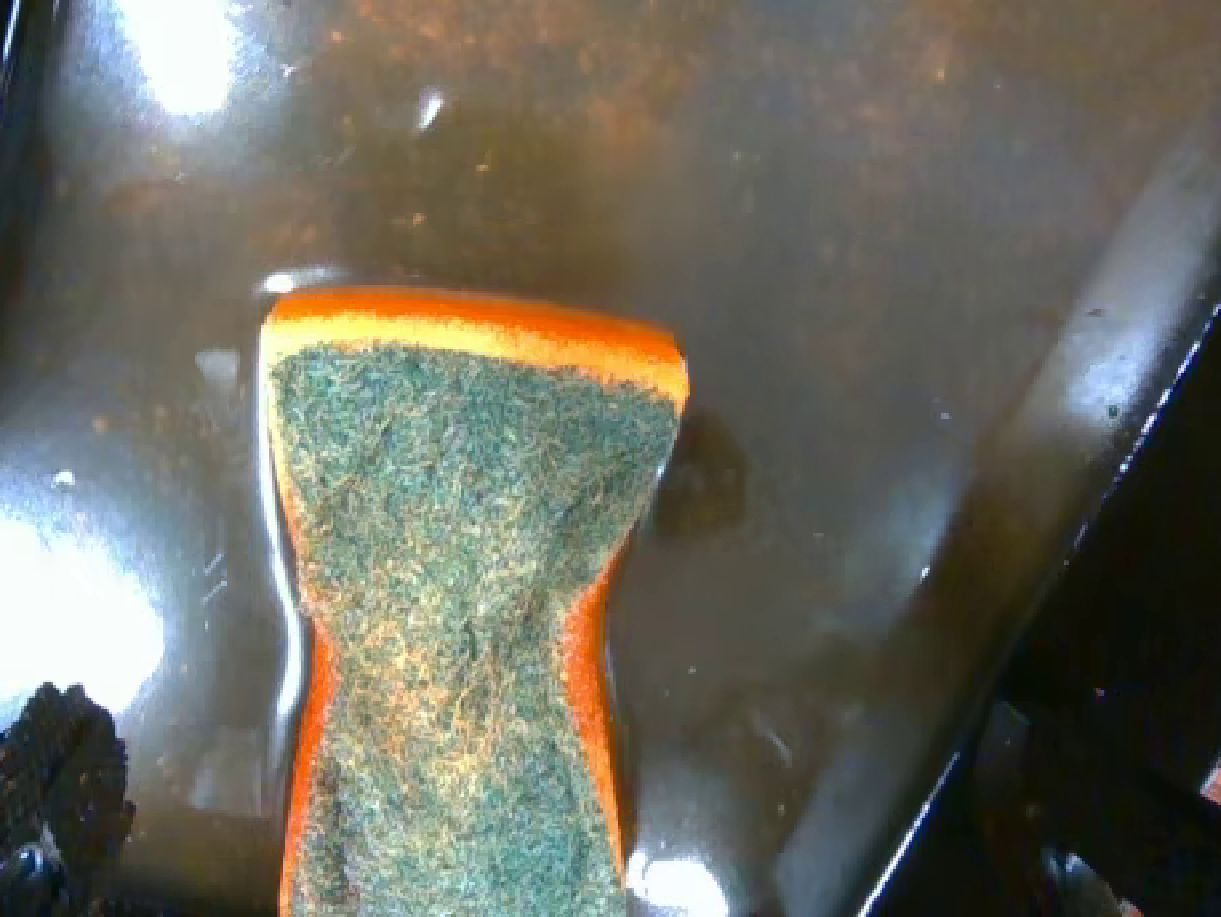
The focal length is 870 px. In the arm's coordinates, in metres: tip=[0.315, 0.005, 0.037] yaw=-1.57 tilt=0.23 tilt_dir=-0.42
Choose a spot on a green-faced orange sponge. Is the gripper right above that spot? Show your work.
Green-faced orange sponge: at (454, 598)
Spot straight below the gripper: (528, 625)
Error right in the picture ≈ -0.010 m
Error up in the picture ≈ 0.005 m
Picture right, in the arm's axes = (cos(yaw), sin(yaw)) = (cos(-1.57), sin(-1.57)) = (0.001, -1.000)
Picture up, in the arm's axes = (-sin(yaw), cos(yaw)) = (1.000, 0.001)
Move = error right · picture right + error up · picture up = -0.010 · (0.001, -1.000) + 0.005 · (1.000, 0.001) = (0.005, 0.010) m
Target = tip + move = (0.315, 0.005) + (0.005, 0.010) = (0.320, 0.015) m
Distance to move = √(0.005² + 0.010²) = 0.011 m
Lined up (within 0.02 m)? 0.011 < 0.02, so yes
